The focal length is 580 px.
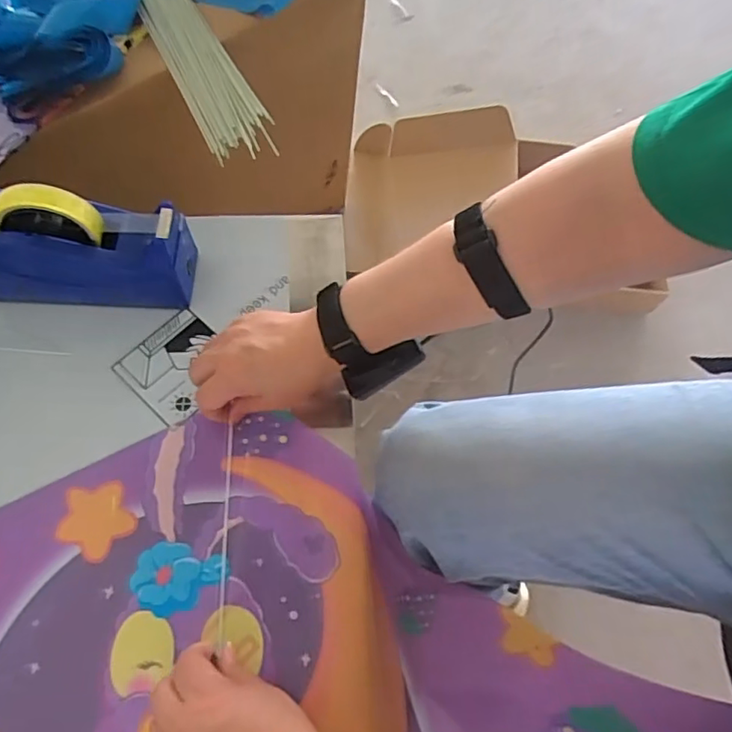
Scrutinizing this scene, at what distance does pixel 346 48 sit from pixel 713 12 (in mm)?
1189

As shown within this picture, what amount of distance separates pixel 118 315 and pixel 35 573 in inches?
9.20

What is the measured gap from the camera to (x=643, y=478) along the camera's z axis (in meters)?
0.433

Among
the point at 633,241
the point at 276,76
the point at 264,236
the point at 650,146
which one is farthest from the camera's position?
the point at 276,76

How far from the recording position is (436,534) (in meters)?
0.463

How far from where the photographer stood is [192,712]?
366mm

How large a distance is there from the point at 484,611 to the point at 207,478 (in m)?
0.260

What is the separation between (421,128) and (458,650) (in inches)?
37.61

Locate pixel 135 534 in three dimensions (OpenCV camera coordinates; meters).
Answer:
(-0.189, 0.135, 0.467)

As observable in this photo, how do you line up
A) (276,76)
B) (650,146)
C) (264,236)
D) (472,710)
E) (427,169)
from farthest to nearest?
(427,169)
(276,76)
(264,236)
(472,710)
(650,146)

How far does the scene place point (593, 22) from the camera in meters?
1.384

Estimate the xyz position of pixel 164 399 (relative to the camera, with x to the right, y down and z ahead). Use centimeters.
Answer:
(-18.4, 2.9, 51.0)

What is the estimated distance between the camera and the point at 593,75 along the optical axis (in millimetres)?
1366

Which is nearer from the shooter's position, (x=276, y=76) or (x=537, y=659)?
(x=537, y=659)

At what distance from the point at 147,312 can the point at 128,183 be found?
0.678 ft

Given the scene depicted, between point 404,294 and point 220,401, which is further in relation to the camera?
point 220,401

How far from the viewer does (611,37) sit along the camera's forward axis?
1.391 metres

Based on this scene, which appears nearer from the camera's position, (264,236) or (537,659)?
(537,659)

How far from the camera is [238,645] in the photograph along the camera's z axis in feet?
1.471

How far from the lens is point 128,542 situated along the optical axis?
1.523ft

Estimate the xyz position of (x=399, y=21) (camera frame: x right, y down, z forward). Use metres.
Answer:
(0.078, -0.831, 1.339)

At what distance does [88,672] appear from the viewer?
42.8cm

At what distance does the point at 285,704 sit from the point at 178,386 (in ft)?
0.856
